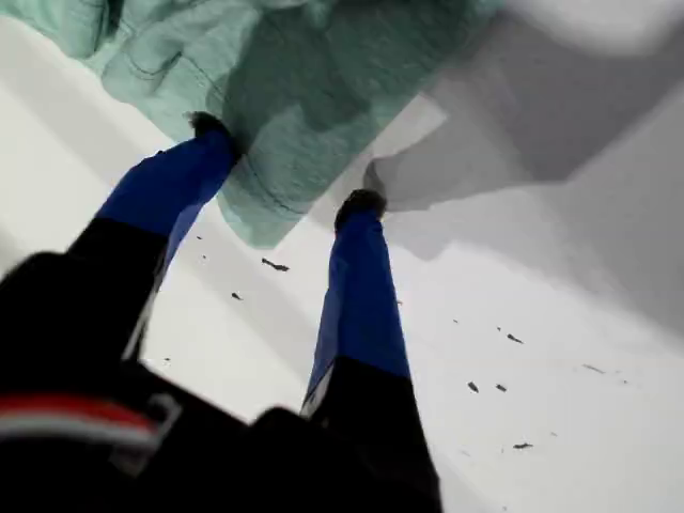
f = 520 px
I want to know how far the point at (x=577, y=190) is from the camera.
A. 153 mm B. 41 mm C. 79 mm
A.
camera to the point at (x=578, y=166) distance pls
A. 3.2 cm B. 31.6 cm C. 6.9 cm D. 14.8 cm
D.
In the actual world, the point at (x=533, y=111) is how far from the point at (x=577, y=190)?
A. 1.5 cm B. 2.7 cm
B.
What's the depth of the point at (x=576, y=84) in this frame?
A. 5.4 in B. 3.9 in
A.
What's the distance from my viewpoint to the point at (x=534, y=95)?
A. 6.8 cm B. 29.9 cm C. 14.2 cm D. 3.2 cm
C.
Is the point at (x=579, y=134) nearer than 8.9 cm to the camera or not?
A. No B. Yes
A.
